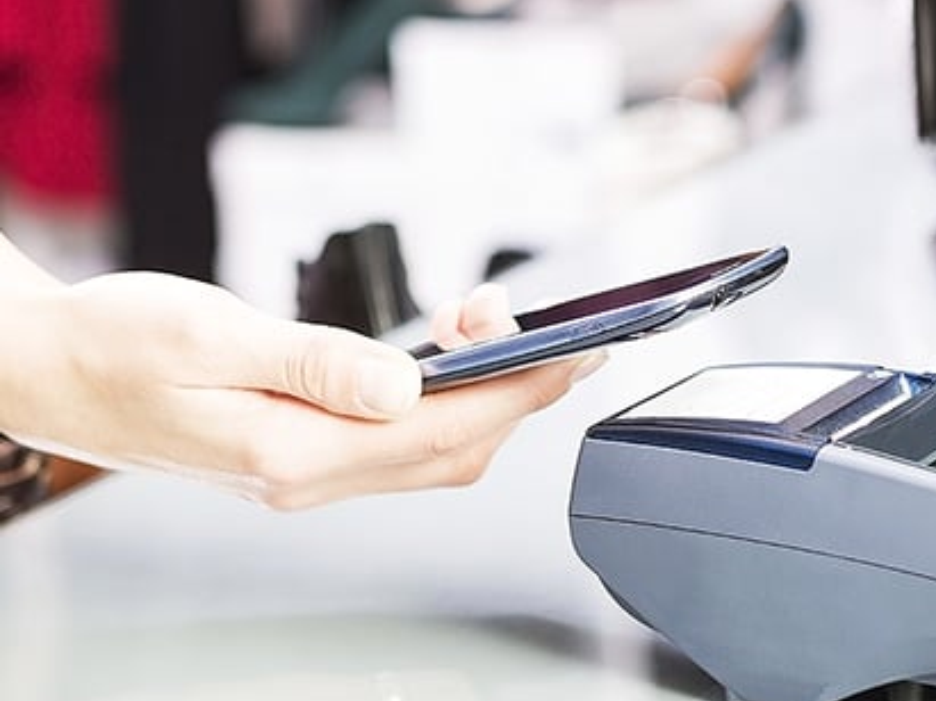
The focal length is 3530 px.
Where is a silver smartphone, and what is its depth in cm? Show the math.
Pixel: (604, 319)
Endpoints: (422, 374), (786, 260)
Size in pixels = sqrt((786 - 422)^2 + (374 - 260)^2) = 381 px
Real size ≈ 9.1 cm
Depth = focal length * real size / size in pixels = 3530 * 9.1 / 381 = 84.3 cm
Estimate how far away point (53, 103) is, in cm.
380.3
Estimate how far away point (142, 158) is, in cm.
368.9
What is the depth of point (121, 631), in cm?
90.7
